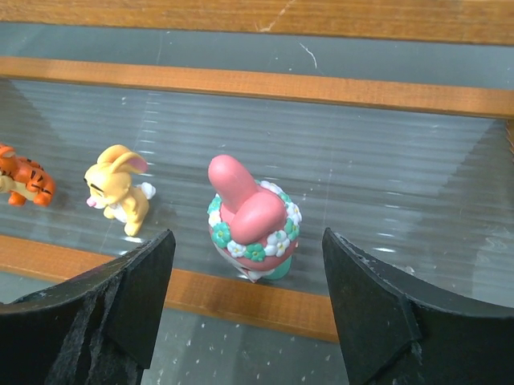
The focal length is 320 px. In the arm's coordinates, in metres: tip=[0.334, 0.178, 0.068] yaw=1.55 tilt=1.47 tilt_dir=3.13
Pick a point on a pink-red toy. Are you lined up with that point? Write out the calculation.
Pink-red toy: at (251, 215)
Going straight down, the gripper lands at: (249, 237)
Error right in the image ~ 0.004 m
Error up in the image ~ -0.003 m
Image right, in the arm's axes = (cos(yaw), sin(yaw)) = (cos(1.55), sin(1.55)) = (0.021, 1.000)
Image up, in the arm's axes = (-sin(yaw), cos(yaw)) = (-1.000, 0.021)
Move = error right * image right + error up * image up = 0.004 * (0.021, 1.000) + (-0.003) * (-1.000, 0.021) = (0.003, 0.004) m
Goal = tip + move = (0.334, 0.178) + (0.003, 0.004) = (0.337, 0.182) m
Length of the move = sqrt(0.003**2 + 0.004**2) = 0.005 m
Lined up (within 0.02 m)? 0.005 < 0.02, so yes
